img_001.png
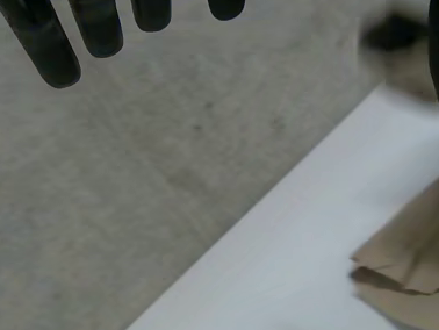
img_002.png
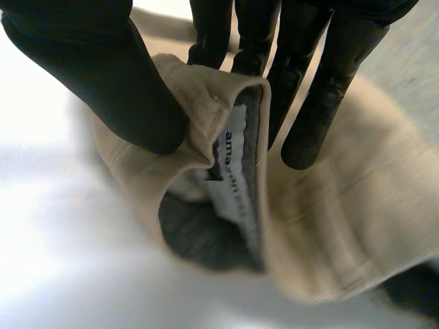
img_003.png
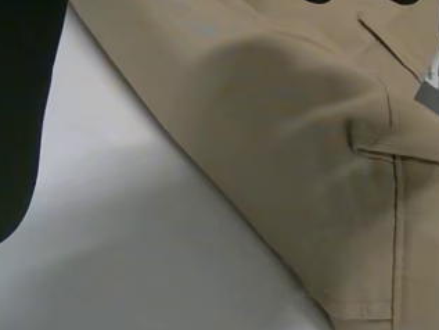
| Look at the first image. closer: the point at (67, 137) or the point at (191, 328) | point at (191, 328) |
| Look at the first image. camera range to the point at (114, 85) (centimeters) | 66.5 |
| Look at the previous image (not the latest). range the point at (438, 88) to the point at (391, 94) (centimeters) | 9.6 |
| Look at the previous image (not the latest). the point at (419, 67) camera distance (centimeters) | 63.6 |
